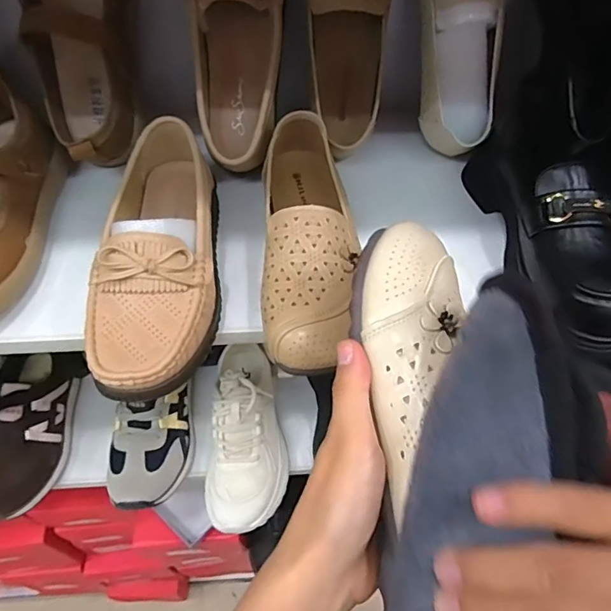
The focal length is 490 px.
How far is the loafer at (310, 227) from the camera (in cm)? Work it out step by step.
Edges: (316, 114), (306, 375)
Actual size ≈ 20.5 cm
Size in pixels = sqrt((316 - 306)^2 + (375 - 114)^2) = 261 px
Distance from the camera = focal length * actual size / size in pixels = 490 * 20.5 / 261 = 38.5 cm
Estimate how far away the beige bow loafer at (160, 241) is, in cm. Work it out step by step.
Edges: (153, 120), (153, 399)
Actual size ≈ 21.4 cm
Size in pixels = 399 - 120 = 279 px
Distance from the camera = focal length * actual size / size in pixels = 490 * 21.4 / 279 = 37.6 cm
